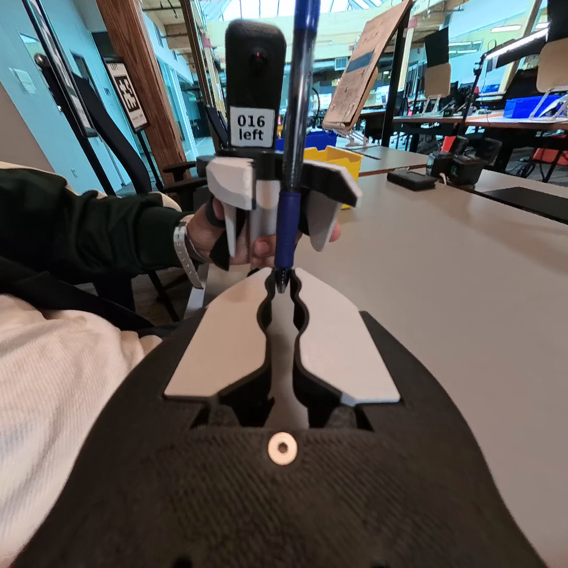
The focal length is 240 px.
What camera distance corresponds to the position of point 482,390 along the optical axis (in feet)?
0.618

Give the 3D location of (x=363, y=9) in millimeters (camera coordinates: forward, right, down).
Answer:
(4719, 1567, -5445)

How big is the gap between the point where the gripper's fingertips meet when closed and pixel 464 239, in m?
0.374

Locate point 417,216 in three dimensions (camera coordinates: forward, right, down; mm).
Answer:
(466, 262, -133)

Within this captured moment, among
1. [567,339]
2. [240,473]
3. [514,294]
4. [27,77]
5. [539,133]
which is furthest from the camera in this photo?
[27,77]

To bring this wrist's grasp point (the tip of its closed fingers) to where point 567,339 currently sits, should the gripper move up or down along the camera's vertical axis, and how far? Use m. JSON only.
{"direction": "down", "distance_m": 0.057}

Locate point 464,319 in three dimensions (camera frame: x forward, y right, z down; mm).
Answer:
(248, 188, 37)

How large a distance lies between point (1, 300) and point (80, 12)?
668.1 centimetres

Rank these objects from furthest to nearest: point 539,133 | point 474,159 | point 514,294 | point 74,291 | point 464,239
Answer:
point 539,133, point 474,159, point 464,239, point 74,291, point 514,294

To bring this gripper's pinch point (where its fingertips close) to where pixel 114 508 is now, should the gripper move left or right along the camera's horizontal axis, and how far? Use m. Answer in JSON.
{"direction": "left", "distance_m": 0.029}

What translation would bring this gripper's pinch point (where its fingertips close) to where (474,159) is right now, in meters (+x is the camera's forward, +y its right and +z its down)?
(0.423, 0.455, -0.291)

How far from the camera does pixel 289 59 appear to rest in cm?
460.5

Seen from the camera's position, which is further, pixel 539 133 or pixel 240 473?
pixel 539 133

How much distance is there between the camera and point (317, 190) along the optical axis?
0.478 feet

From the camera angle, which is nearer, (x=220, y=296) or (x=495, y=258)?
(x=220, y=296)

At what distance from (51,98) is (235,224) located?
5116 mm

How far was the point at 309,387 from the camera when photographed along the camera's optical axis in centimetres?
7.1

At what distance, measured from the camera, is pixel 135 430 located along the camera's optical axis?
56 millimetres

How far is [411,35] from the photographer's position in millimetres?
4900

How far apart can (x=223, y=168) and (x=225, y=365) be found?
3.94 inches

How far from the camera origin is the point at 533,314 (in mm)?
245

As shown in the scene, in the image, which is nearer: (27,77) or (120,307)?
(120,307)

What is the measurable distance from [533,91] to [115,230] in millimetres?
3824

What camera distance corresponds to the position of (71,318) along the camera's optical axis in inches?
10.70

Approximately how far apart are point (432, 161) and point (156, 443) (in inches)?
33.36

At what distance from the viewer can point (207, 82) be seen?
488.6 centimetres

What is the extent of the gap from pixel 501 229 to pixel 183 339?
20.21 inches
